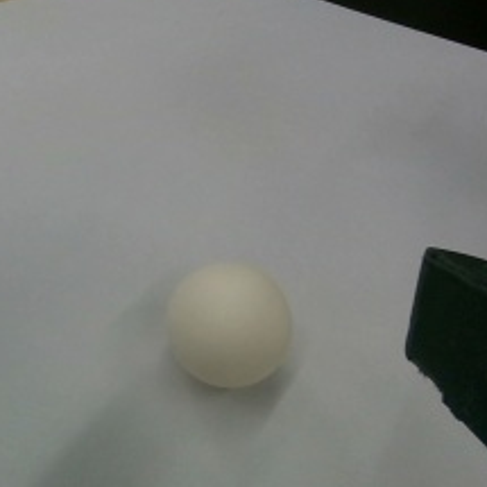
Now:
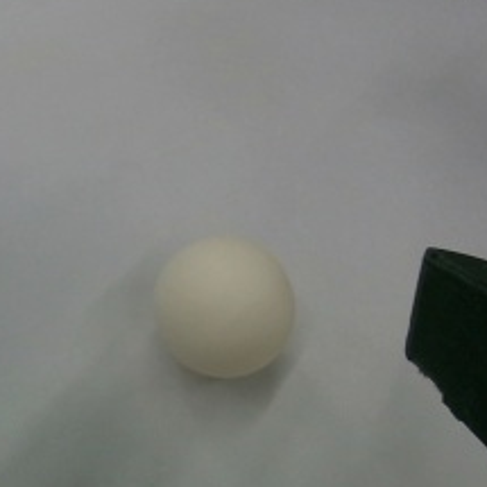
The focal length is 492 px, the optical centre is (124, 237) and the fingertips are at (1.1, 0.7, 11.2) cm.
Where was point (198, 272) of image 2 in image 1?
[205, 294]
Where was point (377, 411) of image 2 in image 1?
[373, 418]
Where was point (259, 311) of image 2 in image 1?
[262, 326]
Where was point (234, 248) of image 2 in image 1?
[238, 271]
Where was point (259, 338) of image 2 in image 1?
[263, 351]
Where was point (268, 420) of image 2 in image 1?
[270, 427]
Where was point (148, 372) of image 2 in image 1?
[159, 384]
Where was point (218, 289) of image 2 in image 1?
[224, 306]
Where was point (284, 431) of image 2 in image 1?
[286, 437]
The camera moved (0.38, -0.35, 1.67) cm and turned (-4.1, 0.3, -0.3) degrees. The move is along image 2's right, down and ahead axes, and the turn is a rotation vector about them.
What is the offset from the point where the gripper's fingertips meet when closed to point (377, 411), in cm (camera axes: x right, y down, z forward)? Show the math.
In image 1: (373, 418)
Lens distortion: small
Without the rotation = (373, 418) rotated by (4.1, -0.3, 0.3) degrees = (363, 380)
Disparity in y = 380 − 411 = -31 px
Pixels from centre = 380 − 237 = 143 px
Depth = (focal length × move down − pixels from centre × move ahead) / disparity = (492 × (-0.35) − 143 × 1.67) / (-31) = (-172.2 − 238.81) / (-31) = -411.01 / (-31) = 13.3 cm
Right of the camera = (x − centre x) × depth / focal length = (377 − 124) × 13.3 / 492 = 6.8 cm
Down from the camera = (y − centre y) × depth / focal length = (411 − 237) × 13.3 / 492 = 4.7 cm
From the fingertips = (right, down, depth) − fingertips = (6.8, 4.7, 13.3) − (1.1, 0.7, 11.2) = (5.7, 4.0, 2.1) cm
If I closed now, would that point be between the fingertips? no
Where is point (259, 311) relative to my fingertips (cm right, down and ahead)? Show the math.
In image 1: (262, 326)
Lens distortion: small
Without the rotation = (262, 326) rotated by (4.1, -0.3, 0.3) degrees = (257, 291)
Disparity in y = 291 − 311 = -20 px
Pixels from centre = 291 − 237 = 54 px
Depth = (focal length × move down − pixels from centre × move ahead) / disparity = (492 × (-0.35) − 54 × 1.67) / (-20) = (-172.2 − 90.18) / (-20) = -262.38 / (-20) = 13.1 cm
Right of the camera = (x − centre x) × depth / focal length = (259 − 124) × 13.1 / 492 = 3.6 cm
Down from the camera = (y − centre y) × depth / focal length = (311 − 237) × 13.1 / 492 = 2.0 cm
From the fingertips = (right, down, depth) − fingertips = (3.6, 2.0, 13.1) − (1.1, 0.7, 11.2) = (2.5, 1.3, 1.9) cm
If I closed now, would that point be between the fingertips? no
